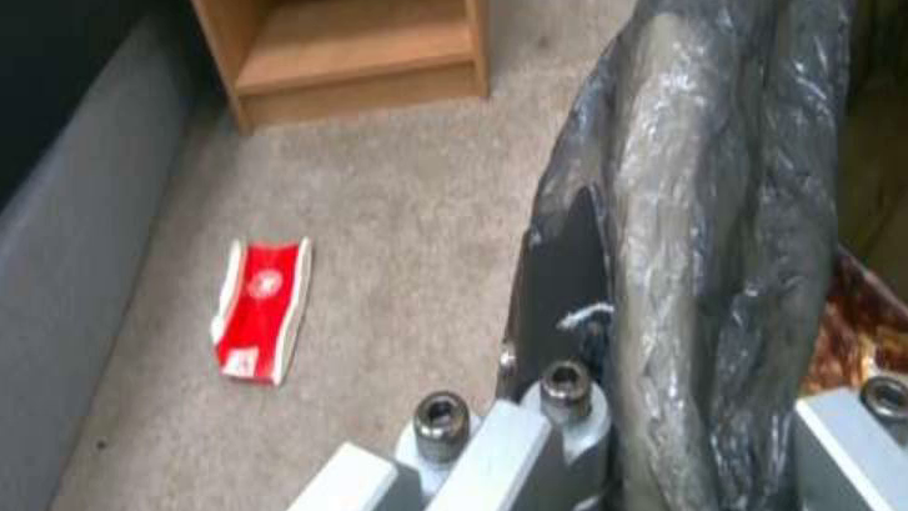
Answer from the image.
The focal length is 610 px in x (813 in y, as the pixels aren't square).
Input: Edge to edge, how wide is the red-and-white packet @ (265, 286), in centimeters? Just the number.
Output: 10.6
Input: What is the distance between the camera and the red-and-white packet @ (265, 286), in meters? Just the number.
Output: 0.743
